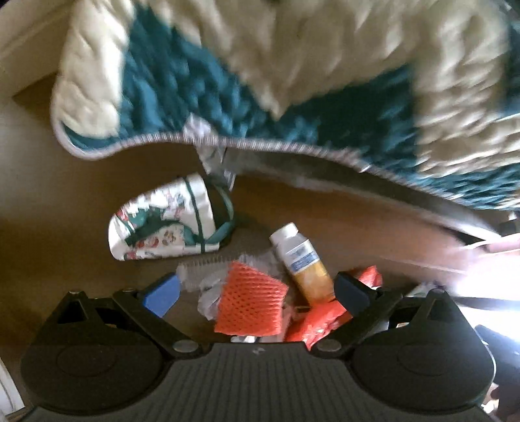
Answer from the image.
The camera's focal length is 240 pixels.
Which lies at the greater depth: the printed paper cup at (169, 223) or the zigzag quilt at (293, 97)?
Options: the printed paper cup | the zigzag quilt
the printed paper cup
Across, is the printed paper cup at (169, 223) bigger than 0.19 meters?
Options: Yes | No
No
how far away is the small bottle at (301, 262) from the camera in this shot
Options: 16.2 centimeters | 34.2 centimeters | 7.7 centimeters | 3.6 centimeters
34.2 centimeters
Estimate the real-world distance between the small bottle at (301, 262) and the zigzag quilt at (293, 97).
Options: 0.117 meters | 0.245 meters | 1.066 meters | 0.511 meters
0.245 meters
